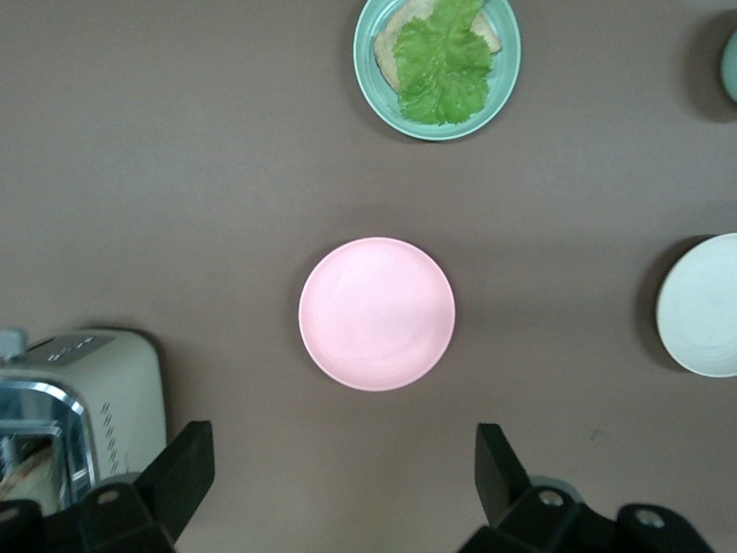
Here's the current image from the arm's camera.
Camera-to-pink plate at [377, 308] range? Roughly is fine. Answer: 23 in
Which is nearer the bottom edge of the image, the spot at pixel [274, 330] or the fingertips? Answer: the fingertips
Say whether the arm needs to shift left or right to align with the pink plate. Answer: right
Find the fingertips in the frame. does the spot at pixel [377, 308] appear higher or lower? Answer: higher
